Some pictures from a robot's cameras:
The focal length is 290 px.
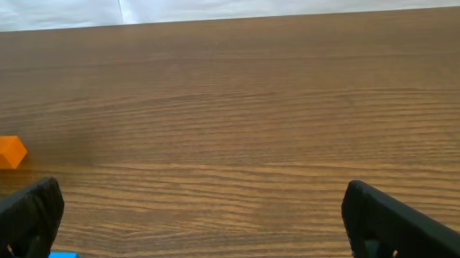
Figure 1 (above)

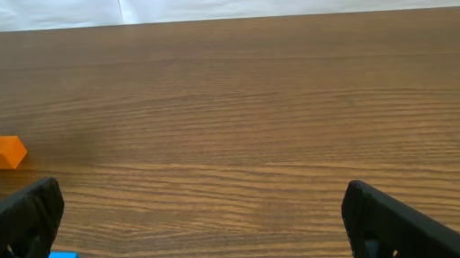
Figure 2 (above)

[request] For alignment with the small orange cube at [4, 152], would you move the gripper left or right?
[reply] For the small orange cube at [4, 152], it's left.
